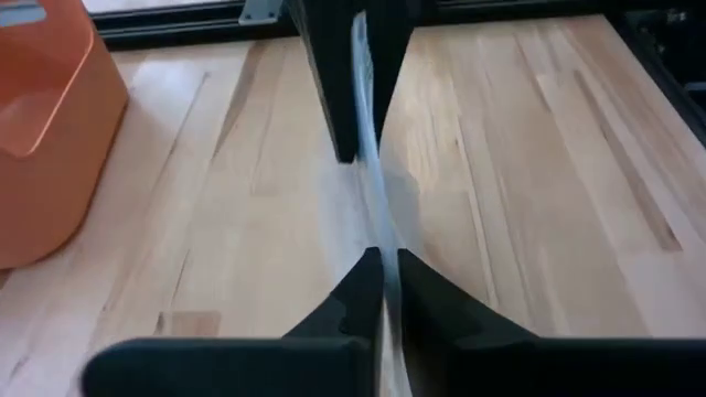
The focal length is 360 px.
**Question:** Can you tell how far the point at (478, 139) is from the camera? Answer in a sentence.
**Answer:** The point at (478, 139) sits 12.8 inches from the camera.

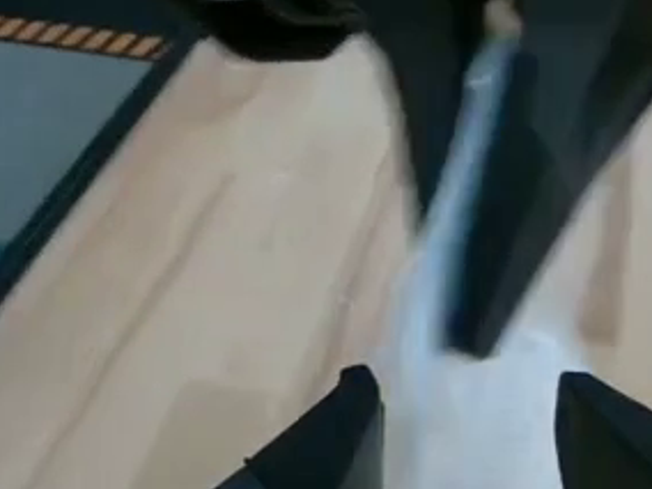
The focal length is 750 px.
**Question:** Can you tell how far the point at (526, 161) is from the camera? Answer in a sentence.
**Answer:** The point at (526, 161) sits 4.8 inches from the camera.

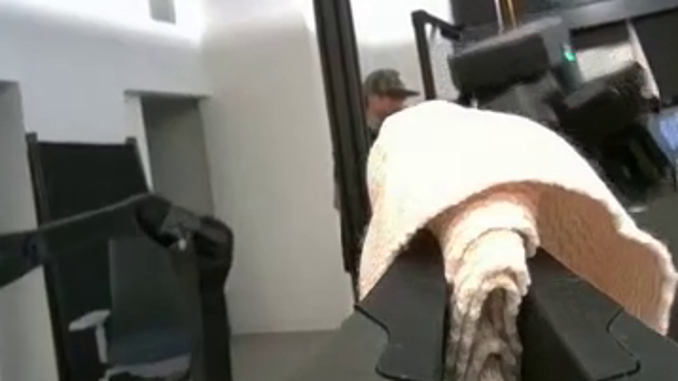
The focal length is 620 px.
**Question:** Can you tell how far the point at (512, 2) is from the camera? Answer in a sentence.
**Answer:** The point at (512, 2) sits 190.8 inches from the camera.

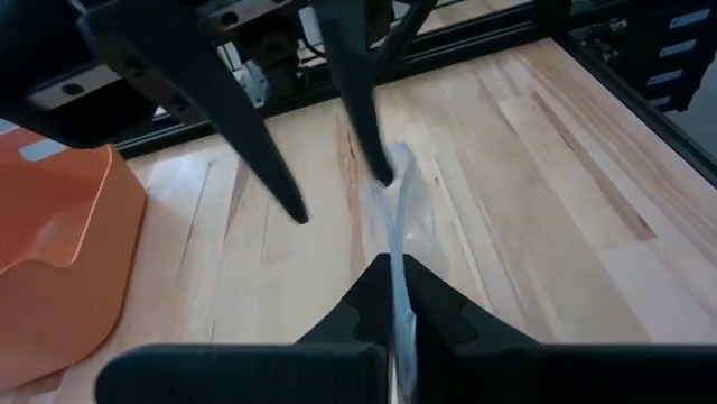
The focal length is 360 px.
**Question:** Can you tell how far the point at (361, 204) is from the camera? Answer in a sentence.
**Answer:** The point at (361, 204) sits 14.5 inches from the camera.

